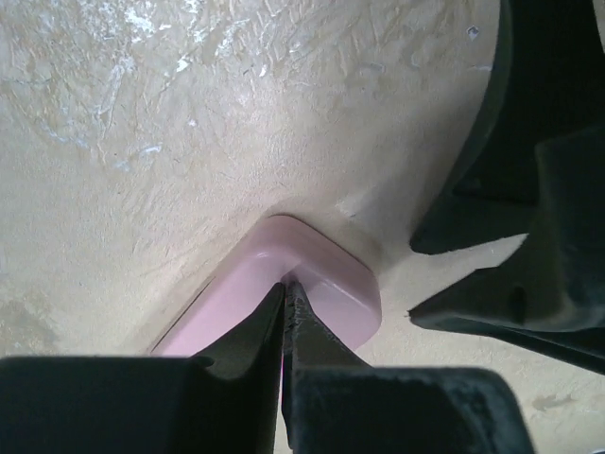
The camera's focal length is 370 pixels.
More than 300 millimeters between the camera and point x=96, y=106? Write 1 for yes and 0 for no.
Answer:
0
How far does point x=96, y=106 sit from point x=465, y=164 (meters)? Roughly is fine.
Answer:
0.14 meters.
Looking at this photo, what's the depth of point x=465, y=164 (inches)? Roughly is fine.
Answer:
5 inches.
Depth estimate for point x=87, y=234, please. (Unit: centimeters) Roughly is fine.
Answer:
18 centimeters.
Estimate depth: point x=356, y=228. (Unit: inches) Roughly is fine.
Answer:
7 inches.
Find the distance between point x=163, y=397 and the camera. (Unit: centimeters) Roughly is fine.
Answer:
3 centimeters.
